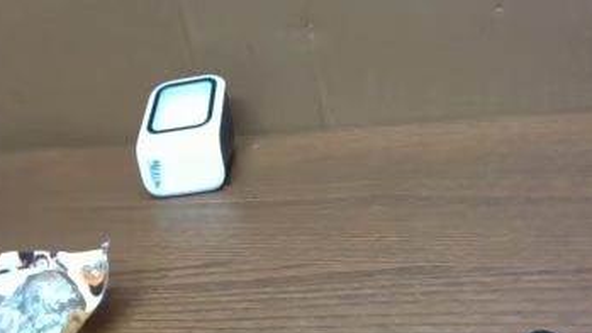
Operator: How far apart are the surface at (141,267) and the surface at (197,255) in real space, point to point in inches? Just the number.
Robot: 1.9
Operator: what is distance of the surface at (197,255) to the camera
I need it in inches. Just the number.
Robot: 18.4
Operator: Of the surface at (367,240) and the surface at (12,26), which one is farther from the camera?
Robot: surface at (12,26)
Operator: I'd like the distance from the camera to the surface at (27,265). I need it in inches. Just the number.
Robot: 16.9
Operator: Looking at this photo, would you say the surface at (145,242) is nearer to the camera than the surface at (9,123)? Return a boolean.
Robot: true
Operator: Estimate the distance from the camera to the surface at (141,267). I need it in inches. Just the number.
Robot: 18.3
